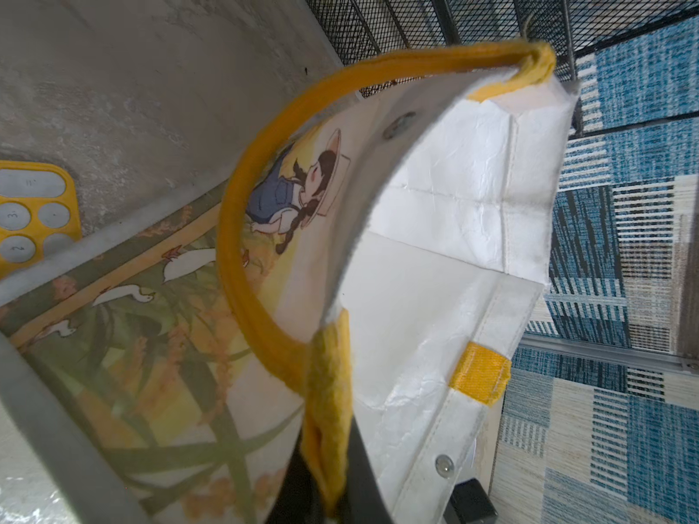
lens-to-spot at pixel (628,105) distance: 35.6 centimetres.
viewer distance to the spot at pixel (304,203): 12.6 centimetres.
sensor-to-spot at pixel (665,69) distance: 31.8 centimetres.
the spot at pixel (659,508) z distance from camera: 66.1 centimetres.
